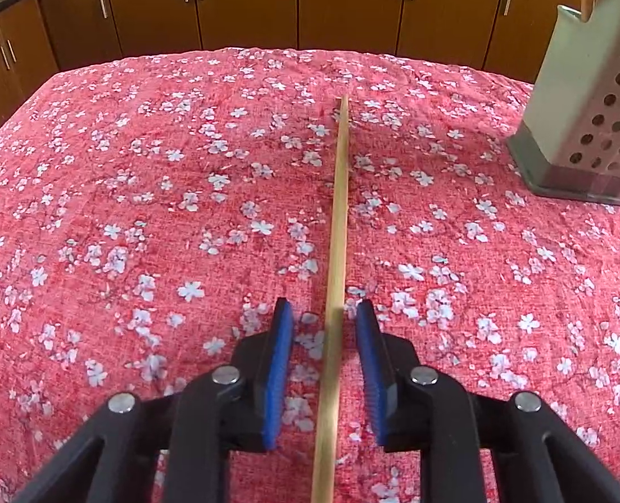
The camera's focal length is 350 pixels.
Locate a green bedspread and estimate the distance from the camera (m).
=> I can't tell, because I don't see any green bedspread.
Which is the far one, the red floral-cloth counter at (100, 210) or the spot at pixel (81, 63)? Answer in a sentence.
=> Of the red floral-cloth counter at (100, 210) and the spot at pixel (81, 63), the more distant from the viewpoint is the spot at pixel (81, 63).
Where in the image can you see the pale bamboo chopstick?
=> (337, 220)
